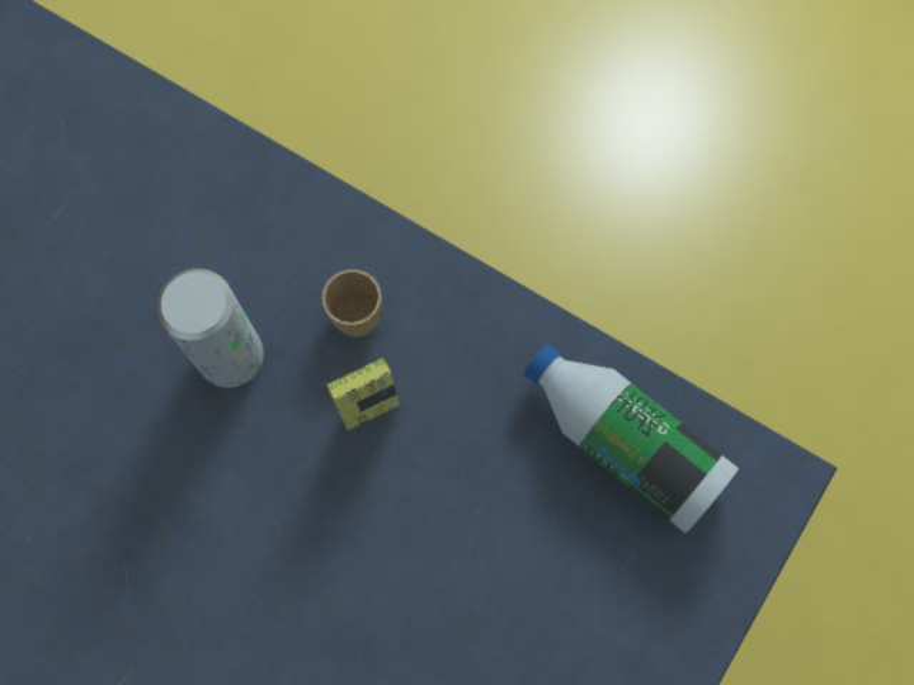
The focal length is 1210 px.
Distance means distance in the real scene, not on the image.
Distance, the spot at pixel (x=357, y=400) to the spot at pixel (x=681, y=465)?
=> Approximately 23.9 cm.
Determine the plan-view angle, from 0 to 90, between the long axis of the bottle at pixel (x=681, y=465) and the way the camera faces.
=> Approximately 46 degrees.
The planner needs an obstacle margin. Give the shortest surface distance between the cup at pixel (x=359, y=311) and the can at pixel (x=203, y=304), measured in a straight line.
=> Approximately 5.7 cm.
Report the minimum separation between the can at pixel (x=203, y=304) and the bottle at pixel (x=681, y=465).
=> Approximately 20.7 cm.
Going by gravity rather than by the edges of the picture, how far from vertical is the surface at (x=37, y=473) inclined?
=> Approximately 90 degrees.
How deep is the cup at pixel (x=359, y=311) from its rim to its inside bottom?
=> Approximately 4.1 cm.
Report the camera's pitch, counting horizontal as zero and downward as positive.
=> Approximately 73 degrees.
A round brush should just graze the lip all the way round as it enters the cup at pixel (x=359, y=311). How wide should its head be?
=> Approximately 4.1 cm.
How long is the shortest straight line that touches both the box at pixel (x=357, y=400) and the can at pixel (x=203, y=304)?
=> Approximately 7.5 cm.
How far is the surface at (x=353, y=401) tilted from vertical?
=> Approximately 0 degrees.
